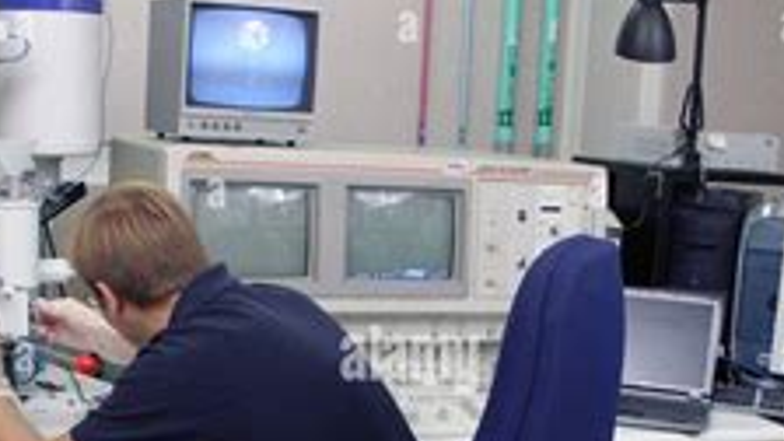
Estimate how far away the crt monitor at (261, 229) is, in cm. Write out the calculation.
Edge pixels: (192, 211), (316, 211)
True size ≈ 21.8 cm
Size in pixels = 316 - 192 = 124 px
Focal length ≈ 1500 px
Depth = focal length · true size / size in pixels = 1500 · 21.8 / 124 = 263.7 cm
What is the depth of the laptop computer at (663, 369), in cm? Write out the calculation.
Edge pixels: (671, 291), (671, 431)
True size ≈ 26.3 cm
Size in pixels = 431 - 291 = 140 px
Depth = focal length · true size / size in pixels = 1500 · 26.3 / 140 = 281.8 cm
